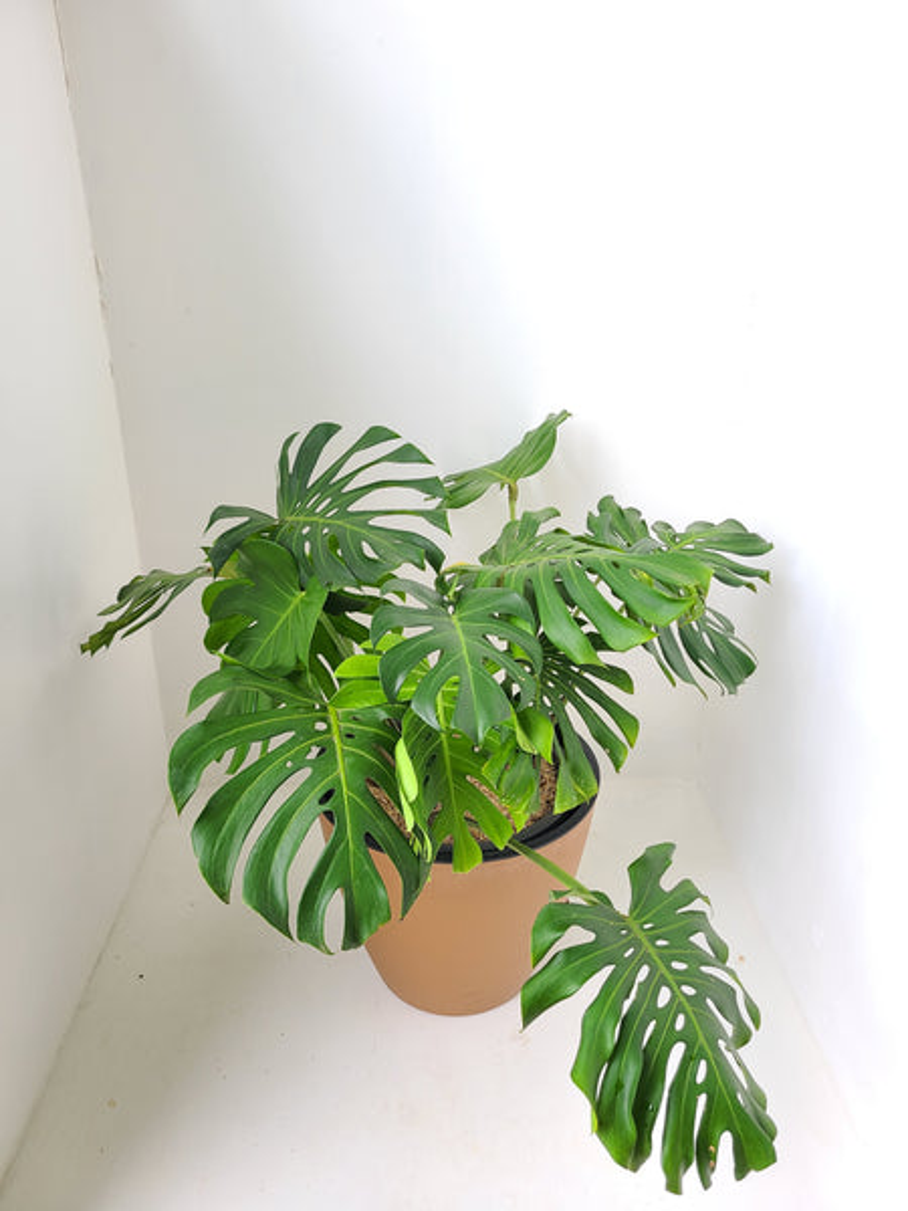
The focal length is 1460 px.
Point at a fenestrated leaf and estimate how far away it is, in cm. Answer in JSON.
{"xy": [656, 1024], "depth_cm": 152.0}
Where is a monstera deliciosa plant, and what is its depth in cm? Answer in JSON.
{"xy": [471, 739], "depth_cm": 155.1}
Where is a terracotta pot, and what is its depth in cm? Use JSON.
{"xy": [473, 923], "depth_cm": 181.7}
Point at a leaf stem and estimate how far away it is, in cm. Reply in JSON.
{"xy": [555, 872], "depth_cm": 173.2}
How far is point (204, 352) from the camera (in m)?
2.126
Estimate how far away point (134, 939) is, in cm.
207.7
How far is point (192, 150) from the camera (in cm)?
200.8
